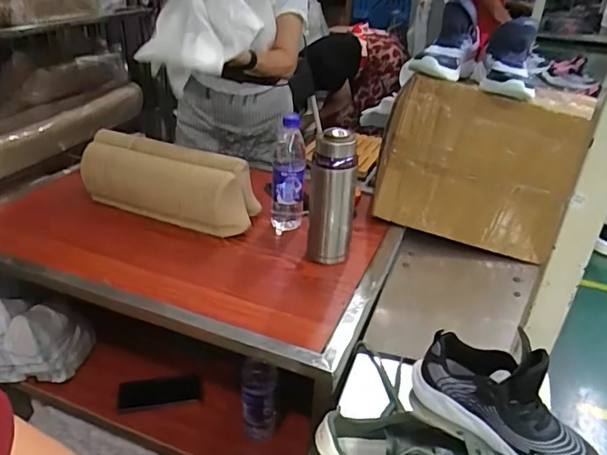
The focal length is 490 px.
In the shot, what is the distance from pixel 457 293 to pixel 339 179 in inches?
14.34

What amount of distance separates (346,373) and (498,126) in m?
0.521

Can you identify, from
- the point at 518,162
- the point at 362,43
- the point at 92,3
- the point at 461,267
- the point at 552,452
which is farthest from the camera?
the point at 362,43

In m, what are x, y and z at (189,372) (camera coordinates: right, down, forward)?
(-0.249, 0.314, 1.067)

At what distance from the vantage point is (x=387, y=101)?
1228mm

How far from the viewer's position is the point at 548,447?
0.560 m

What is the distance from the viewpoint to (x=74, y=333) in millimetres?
1018

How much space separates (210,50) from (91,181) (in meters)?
0.390

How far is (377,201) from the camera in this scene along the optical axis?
3.306 feet

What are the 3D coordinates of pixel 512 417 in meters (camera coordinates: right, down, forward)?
(0.241, 0.219, 0.568)

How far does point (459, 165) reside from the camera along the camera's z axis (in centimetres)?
93.7

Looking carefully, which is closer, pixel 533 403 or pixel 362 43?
pixel 533 403

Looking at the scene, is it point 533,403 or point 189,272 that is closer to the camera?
point 533,403

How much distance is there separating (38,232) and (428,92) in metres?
0.804

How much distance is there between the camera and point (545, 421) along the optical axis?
569 mm

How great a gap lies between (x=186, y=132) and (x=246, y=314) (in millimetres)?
887

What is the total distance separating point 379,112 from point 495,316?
1.917ft

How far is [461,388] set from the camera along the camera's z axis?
60.3cm

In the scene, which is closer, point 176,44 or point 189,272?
point 189,272

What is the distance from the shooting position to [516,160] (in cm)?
91.3

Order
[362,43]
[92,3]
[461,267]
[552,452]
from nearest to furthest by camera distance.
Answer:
[552,452], [461,267], [92,3], [362,43]

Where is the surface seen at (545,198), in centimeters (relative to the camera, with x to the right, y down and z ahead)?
(46.1, -5.4, 93.4)

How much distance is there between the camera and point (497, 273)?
1009 millimetres
